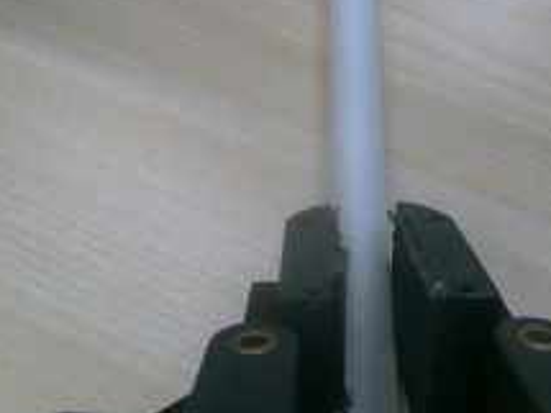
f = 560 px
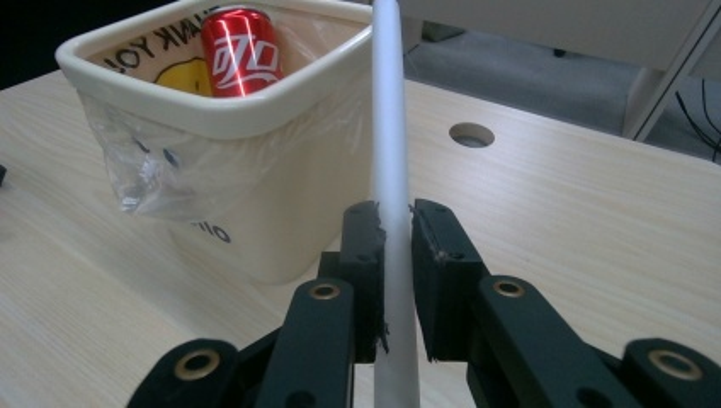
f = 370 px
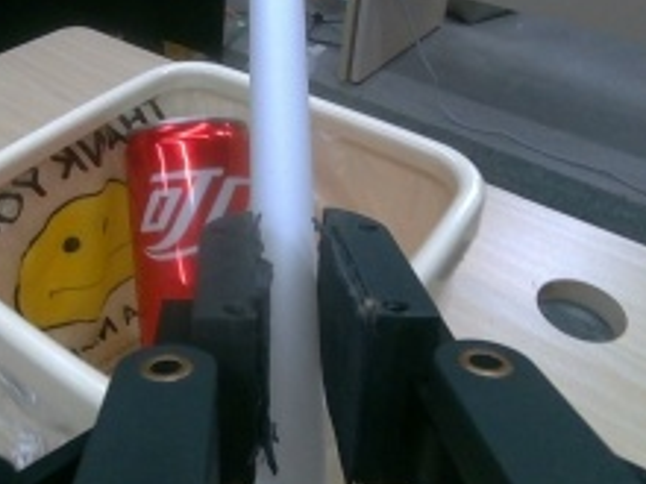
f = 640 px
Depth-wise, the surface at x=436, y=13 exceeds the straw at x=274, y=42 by 191.8 centimeters.
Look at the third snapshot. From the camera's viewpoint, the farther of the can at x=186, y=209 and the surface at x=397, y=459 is the can at x=186, y=209.
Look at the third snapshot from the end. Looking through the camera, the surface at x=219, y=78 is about 14.3 centimeters away.
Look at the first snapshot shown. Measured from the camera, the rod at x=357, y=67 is 12.1 centimeters away.
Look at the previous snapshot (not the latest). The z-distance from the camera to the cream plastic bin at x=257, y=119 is 16.7 centimeters.
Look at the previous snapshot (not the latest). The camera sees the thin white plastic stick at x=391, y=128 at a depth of 12.3 centimeters.
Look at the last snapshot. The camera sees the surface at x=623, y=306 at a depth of 40.7 centimeters.
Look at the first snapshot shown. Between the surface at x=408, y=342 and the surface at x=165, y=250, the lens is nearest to the surface at x=408, y=342.
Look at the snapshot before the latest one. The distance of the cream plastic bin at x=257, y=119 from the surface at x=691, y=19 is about 151.6 centimeters.
